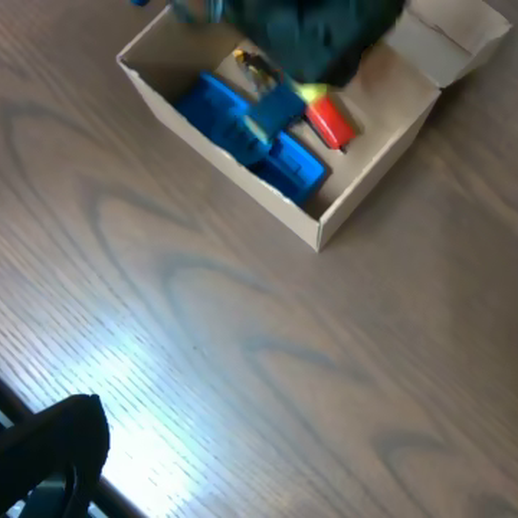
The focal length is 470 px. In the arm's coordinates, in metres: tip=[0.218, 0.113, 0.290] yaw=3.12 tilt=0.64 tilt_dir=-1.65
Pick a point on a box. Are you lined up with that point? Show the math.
Box: pixel (439, 43)
Spot straight below the gripper: (307, 373)
Gap right in the picture ≈ 0.118 m
Gap up in the picture ≈ 0.299 m
Picture right, in the arm's axes = (cos(yaw), sin(yaw)) = (cos(3.12), sin(3.12)) = (-1.000, 0.022)
Picture up, in the arm's axes = (-sin(yaw), cos(yaw)) = (-0.022, -1.000)
Move = gap right * picture right + gap up * picture up = 0.118 * (-1.000, 0.022) + 0.299 * (-0.022, -1.000) = (-0.125, -0.296) m
Goal = tip + move = (0.218, 0.113) + (-0.125, -0.296) = (0.093, -0.183) m
Distance to move = sqrt((-0.125)^2 + (-0.296)^2) = 0.321 m
Lined up (within 0.02 m)? 0.321 >= 0.02, so no
